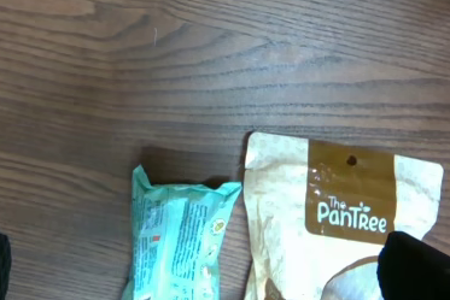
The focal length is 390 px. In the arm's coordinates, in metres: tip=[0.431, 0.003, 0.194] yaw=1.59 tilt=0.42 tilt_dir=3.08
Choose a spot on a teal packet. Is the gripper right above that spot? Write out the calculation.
Teal packet: at (180, 212)
Spot straight below the gripper: (180, 145)
Gap right in the image ≈ 0.000 m
Gap up in the image ≈ -0.042 m
Image right, in the arm's axes = (cos(yaw), sin(yaw)) = (cos(1.59), sin(1.59)) = (-0.019, 1.000)
Image up, in the arm's axes = (-sin(yaw), cos(yaw)) = (-1.000, -0.019)
Move = gap right × image right + gap up × image up = 0.000 × (-0.019, 1.000) + (-0.042) × (-1.000, -0.019) = (0.042, 0.001) m
Goal = tip + move = (0.431, 0.003) + (0.042, 0.001) = (0.473, 0.004) m
Distance to move = √(0.042² + 0.001²) = 0.042 m
Lined up (within 0.02 m)? 0.042 ≥ 0.02, so no
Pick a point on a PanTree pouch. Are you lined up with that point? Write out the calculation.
PanTree pouch: at (332, 194)
Spot straight below the gripper: (180, 145)
Gap right in the image ≈ 0.106 m
Gap up in the image ≈ -0.031 m
Image right, in the arm's axes = (cos(yaw), sin(yaw)) = (cos(1.59), sin(1.59)) = (-0.019, 1.000)
Image up, in the arm's axes = (-sin(yaw), cos(yaw)) = (-1.000, -0.019)
Move = gap right × image right + gap up × image up = 0.106 × (-0.019, 1.000) + (-0.031) × (-1.000, -0.019) = (0.029, 0.107) m
Goal = tip + move = (0.431, 0.003) + (0.029, 0.107) = (0.460, 0.110) m
Distance to move = √(0.029² + 0.107²) = 0.111 m
Lined up (within 0.02 m)? 0.111 ≥ 0.02, so no
